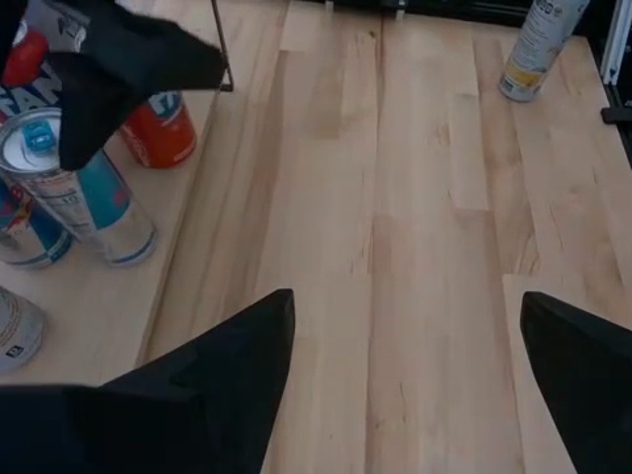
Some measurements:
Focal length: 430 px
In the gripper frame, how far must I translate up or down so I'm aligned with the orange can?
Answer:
Up 0.7 inches.
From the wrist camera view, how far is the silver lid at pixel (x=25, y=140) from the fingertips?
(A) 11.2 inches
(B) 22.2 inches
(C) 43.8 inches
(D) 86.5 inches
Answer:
(A)
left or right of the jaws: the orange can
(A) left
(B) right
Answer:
(A)
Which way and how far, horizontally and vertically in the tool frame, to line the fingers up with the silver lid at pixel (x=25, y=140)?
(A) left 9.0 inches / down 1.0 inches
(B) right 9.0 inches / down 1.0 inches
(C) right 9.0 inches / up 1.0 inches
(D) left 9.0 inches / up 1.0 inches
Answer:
(D)
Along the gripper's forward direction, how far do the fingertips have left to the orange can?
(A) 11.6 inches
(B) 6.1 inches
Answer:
(A)
